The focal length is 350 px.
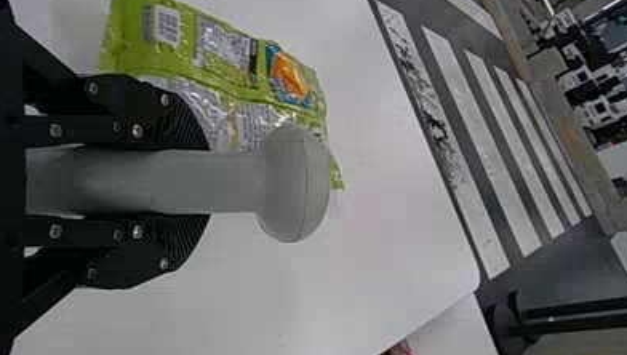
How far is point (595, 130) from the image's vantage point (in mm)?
7682

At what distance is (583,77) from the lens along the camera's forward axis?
731.5 cm

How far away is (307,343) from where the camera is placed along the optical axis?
0.312 m

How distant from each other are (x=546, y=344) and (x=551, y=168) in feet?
10.204

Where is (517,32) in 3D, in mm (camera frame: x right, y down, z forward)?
(3673, -2611, 6193)

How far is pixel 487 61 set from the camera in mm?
4418

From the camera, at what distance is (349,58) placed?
0.566m

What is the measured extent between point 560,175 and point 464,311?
16.771ft

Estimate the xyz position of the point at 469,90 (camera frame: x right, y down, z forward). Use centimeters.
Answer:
(156.1, -87.4, 345.8)

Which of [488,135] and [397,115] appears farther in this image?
[488,135]

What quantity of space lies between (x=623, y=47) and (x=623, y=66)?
0.503 meters

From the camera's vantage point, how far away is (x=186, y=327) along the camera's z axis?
0.829ft

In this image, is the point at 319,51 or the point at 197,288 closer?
the point at 197,288

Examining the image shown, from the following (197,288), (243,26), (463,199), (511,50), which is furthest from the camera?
(511,50)

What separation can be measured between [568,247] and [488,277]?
6.929 ft

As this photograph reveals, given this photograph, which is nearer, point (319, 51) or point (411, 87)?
point (319, 51)

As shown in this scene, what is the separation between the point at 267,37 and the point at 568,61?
359.79 inches

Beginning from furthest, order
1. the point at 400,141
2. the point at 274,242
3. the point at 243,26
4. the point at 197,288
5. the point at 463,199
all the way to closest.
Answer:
the point at 463,199 → the point at 400,141 → the point at 243,26 → the point at 274,242 → the point at 197,288

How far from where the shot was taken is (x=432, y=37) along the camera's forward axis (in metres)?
3.376

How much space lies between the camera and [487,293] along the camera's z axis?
2.108 metres

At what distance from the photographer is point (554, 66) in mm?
5611

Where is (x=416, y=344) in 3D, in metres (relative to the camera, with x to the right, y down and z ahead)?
(0.139, 0.226, 0.465)

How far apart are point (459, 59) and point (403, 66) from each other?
4.673ft
